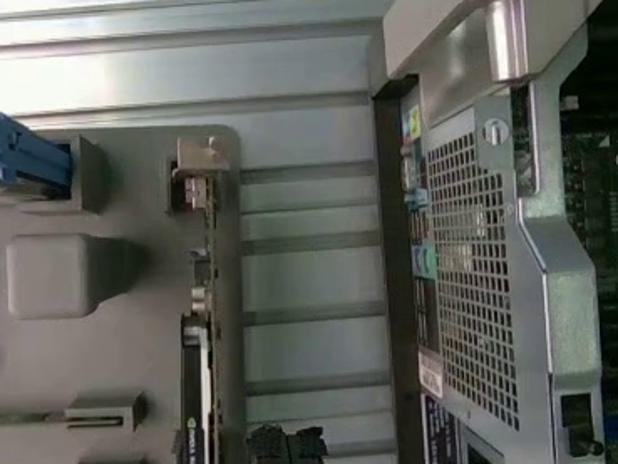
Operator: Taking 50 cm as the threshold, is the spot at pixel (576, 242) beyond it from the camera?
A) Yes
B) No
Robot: B)
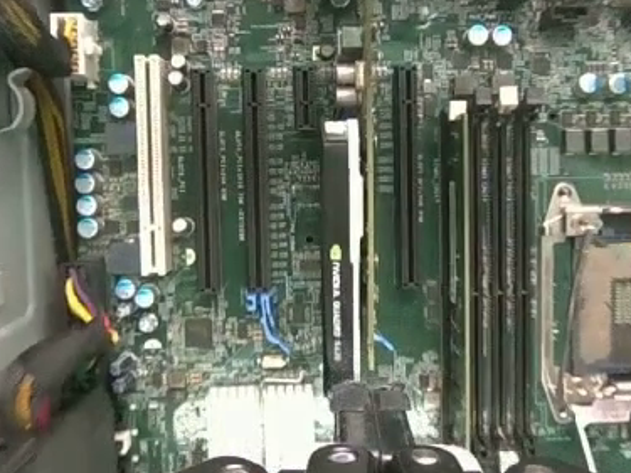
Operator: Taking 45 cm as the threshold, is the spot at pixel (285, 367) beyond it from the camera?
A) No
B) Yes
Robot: A)
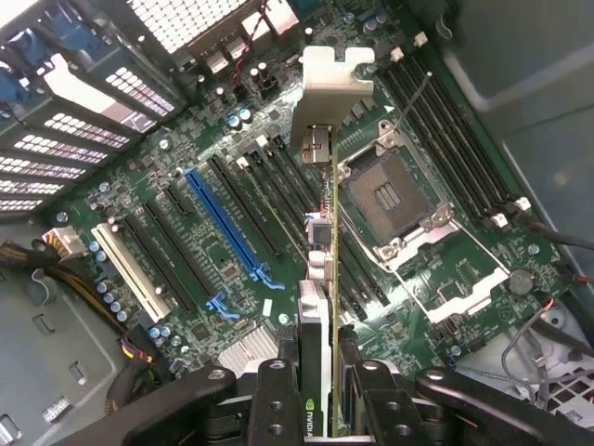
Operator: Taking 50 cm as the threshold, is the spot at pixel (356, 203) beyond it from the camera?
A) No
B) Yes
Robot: A)
